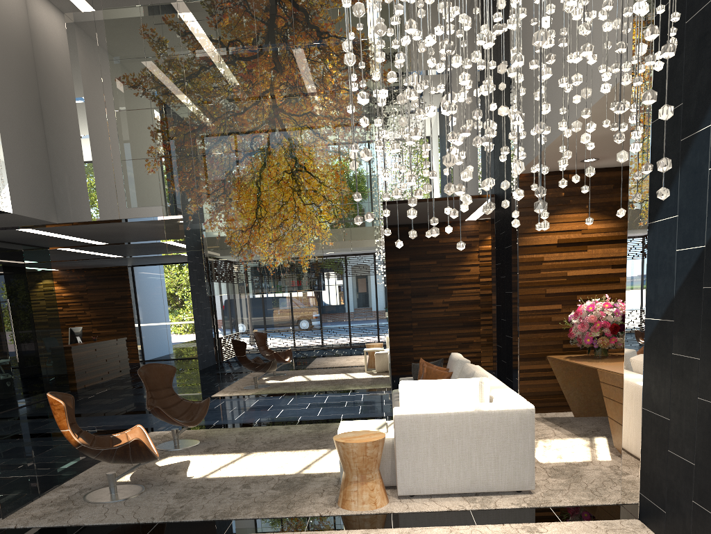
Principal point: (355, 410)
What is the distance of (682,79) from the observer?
10.1 feet

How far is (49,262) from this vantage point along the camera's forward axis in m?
11.5

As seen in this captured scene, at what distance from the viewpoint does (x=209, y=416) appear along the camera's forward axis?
8485 millimetres

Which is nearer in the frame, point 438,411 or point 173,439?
point 438,411

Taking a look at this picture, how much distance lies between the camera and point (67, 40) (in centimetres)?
803

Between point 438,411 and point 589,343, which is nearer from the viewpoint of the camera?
point 438,411

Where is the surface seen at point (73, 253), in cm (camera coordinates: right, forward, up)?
(-605, 1286, 338)

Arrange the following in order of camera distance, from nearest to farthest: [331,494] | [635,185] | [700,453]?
[700,453], [635,185], [331,494]

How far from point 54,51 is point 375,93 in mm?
7810

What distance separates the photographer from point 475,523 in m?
4.02

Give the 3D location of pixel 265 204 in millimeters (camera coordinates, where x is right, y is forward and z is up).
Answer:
(-1117, 7436, 2567)

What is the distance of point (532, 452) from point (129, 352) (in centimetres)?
1568

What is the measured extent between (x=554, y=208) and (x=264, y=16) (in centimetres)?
408

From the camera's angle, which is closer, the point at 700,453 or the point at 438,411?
the point at 700,453

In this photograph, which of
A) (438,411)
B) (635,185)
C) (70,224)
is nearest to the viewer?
(635,185)

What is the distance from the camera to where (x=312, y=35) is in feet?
23.1

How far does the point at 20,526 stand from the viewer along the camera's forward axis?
4.44 meters

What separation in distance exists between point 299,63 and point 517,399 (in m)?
5.11

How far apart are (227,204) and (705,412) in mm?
6135

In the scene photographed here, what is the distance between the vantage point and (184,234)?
7546 millimetres

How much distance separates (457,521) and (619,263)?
4454 mm

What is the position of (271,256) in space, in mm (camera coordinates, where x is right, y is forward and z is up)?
(-1055, 7550, 1941)

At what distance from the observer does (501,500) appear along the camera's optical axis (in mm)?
4398
